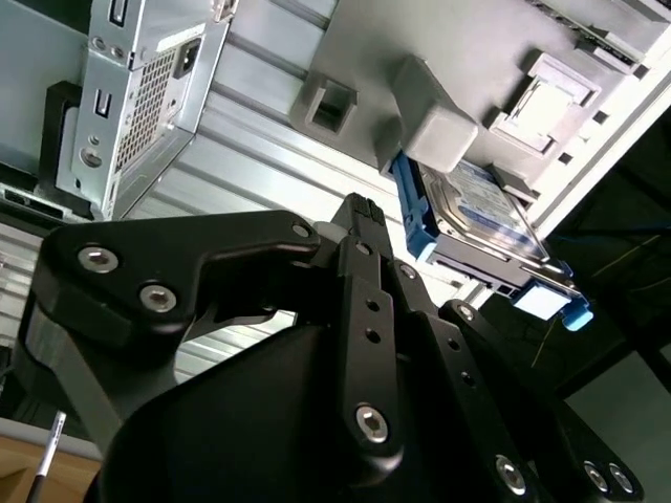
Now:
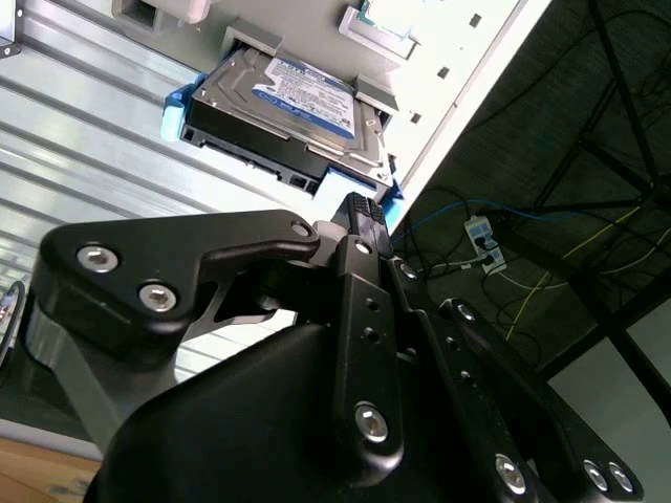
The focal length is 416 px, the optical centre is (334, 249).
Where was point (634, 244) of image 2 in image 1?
[663, 264]
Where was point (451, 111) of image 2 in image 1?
[567, 189]
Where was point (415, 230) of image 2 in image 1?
hidden
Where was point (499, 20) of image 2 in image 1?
[623, 117]
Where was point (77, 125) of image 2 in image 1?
[230, 197]
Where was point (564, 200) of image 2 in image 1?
[597, 222]
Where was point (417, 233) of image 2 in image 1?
hidden
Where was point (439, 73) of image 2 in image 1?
[561, 158]
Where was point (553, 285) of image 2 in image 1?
hidden
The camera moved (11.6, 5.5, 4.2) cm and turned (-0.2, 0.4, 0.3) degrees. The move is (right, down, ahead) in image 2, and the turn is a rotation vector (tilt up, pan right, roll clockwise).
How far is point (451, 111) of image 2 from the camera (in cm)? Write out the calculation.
Same point in image 1: (567, 189)
Lens distortion: small
With the camera's turn undone = (567, 189) rotated by (0.2, -0.4, -0.3) degrees = (563, 187)
Shift in x = 563 - 451 = 112 px
Pixels from centre = 563 - 334 = 229 px
Depth = (focal length · move right - pixels from centre · move ahead) / shift = (416 · 11.6 - 229 · 4.2) / 112 = (4825.6 - 961.8) / 112 = 3863.8 / 112 = 34.5 cm
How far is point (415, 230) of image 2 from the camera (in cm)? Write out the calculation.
Same point in image 1: hidden, so can't triangulate
Depth ≈ 136.4 cm
